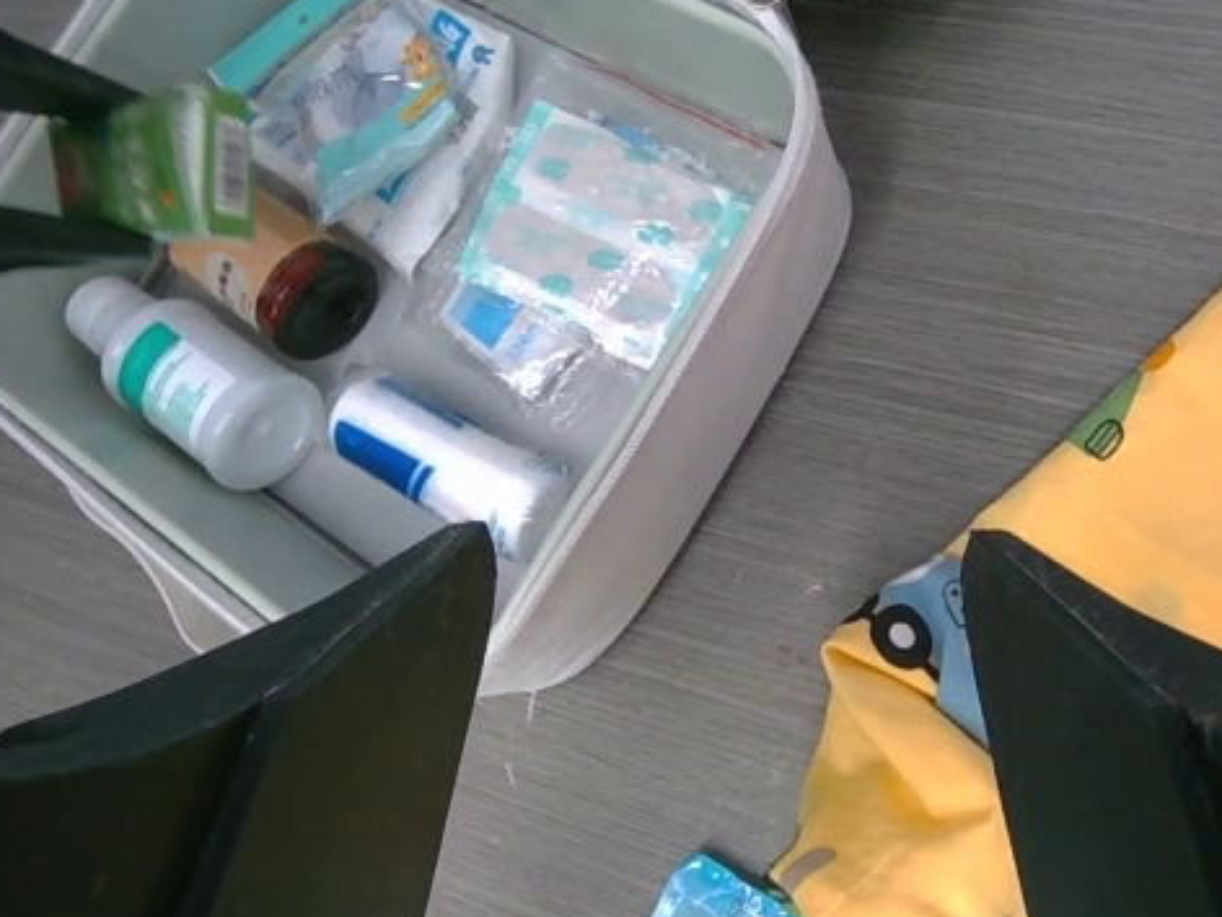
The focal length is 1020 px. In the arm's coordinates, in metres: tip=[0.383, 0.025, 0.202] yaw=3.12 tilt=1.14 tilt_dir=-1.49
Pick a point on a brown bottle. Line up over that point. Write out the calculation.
Brown bottle: pixel (291, 281)
Spot straight below the gripper: (844, 621)
Error right in the image: about -0.184 m
Error up in the image: about 0.115 m
Image right, in the arm's axes = (cos(yaw), sin(yaw)) = (cos(3.12), sin(3.12)) = (-1.000, 0.022)
Image up, in the arm's axes = (-sin(yaw), cos(yaw)) = (-0.022, -1.000)
Move = error right * image right + error up * image up = -0.184 * (-1.000, 0.022) + 0.115 * (-0.022, -1.000) = (0.181, -0.119) m
Target = tip + move = (0.383, 0.025) + (0.181, -0.119) = (0.564, -0.094) m
Length of the move = sqrt(0.181^2 + (-0.119)^2) = 0.217 m
Lined up already (within 0.02 m)? 0.217 >= 0.02, so no
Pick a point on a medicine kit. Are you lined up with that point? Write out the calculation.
Medicine kit: pixel (537, 260)
Spot straight below the gripper: (844, 621)
Error right in the image: about -0.104 m
Error up in the image: about 0.125 m
Image right, in the arm's axes = (cos(yaw), sin(yaw)) = (cos(3.12), sin(3.12)) = (-1.000, 0.022)
Image up, in the arm's axes = (-sin(yaw), cos(yaw)) = (-0.022, -1.000)
Move = error right * image right + error up * image up = -0.104 * (-1.000, 0.022) + 0.125 * (-0.022, -1.000) = (0.101, -0.127) m
Target = tip + move = (0.383, 0.025) + (0.101, -0.127) = (0.484, -0.102) m
Length of the move = sqrt(0.101^2 + (-0.127)^2) = 0.162 m
Lined up (within 0.02 m)? 0.162 >= 0.02, so no
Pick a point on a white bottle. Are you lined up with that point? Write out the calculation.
White bottle: pixel (244, 415)
Spot straight below the gripper: (844, 621)
Error right in the image: about -0.200 m
Error up in the image: about 0.070 m
Image right, in the arm's axes = (cos(yaw), sin(yaw)) = (cos(3.12), sin(3.12)) = (-1.000, 0.022)
Image up, in the arm's axes = (-sin(yaw), cos(yaw)) = (-0.022, -1.000)
Move = error right * image right + error up * image up = -0.200 * (-1.000, 0.022) + 0.070 * (-0.022, -1.000) = (0.198, -0.074) m
Target = tip + move = (0.383, 0.025) + (0.198, -0.074) = (0.581, -0.049) m
Length of the move = sqrt(0.198^2 + (-0.074)^2) = 0.211 m
Lined up (within 0.02 m)? 0.211 >= 0.02, so no
